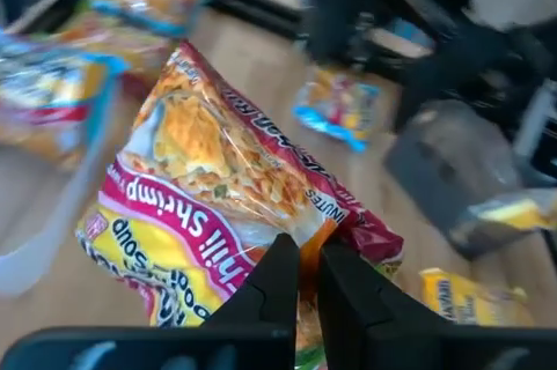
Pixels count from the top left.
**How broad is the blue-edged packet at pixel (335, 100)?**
11.1 cm.

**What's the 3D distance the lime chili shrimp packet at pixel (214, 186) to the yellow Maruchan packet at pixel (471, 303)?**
36.0 cm.

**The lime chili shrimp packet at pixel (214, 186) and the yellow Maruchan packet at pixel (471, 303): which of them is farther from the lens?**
The yellow Maruchan packet.

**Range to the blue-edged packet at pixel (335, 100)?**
51.6 cm.

